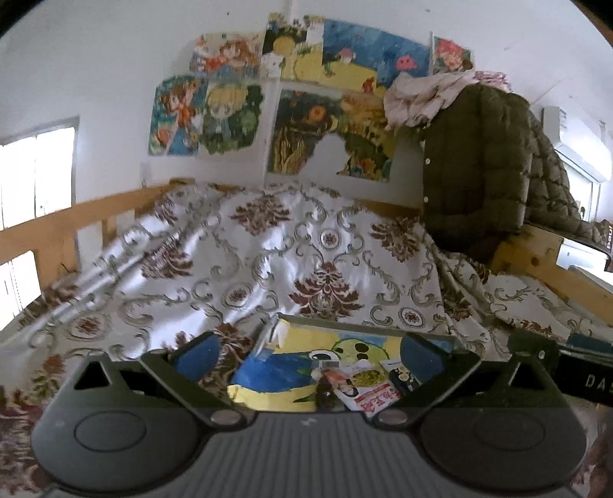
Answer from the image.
farther-by pixel column 219, row 95 vs pixel column 501, row 197	341 mm
pixel column 294, row 385 z distance from camera	384 mm
camera range to pixel column 506, row 208	653 mm
farther from lens, pixel column 334, row 461 or pixel column 147, row 90	Pixel column 147, row 90
pixel column 294, row 385 / pixel column 147, row 90 distance	1338 mm
pixel column 488, row 178 camera range	715 mm
